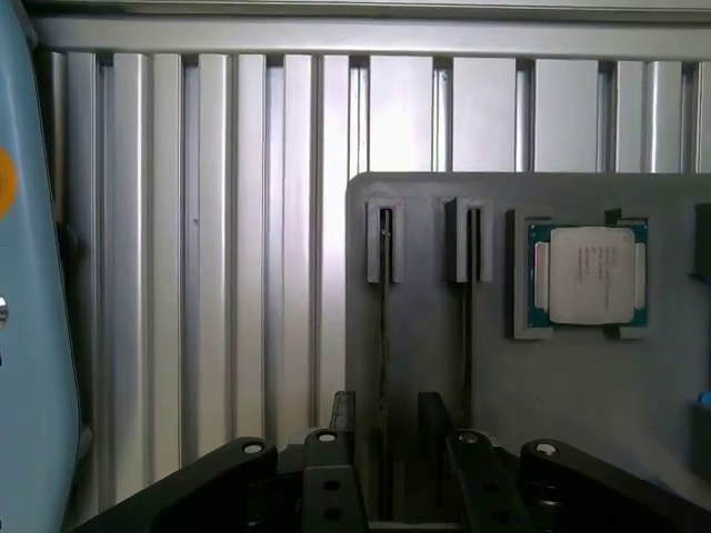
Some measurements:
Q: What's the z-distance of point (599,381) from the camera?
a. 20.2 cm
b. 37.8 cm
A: a. 20.2 cm
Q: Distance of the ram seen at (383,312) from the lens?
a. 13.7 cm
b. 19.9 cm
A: b. 19.9 cm
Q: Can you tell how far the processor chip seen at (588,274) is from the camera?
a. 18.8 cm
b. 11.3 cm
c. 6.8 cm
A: a. 18.8 cm
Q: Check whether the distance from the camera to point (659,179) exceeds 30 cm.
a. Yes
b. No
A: b. No
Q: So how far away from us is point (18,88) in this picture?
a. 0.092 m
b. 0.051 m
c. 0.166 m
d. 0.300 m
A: c. 0.166 m
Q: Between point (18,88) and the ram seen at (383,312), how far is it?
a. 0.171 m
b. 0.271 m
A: a. 0.171 m
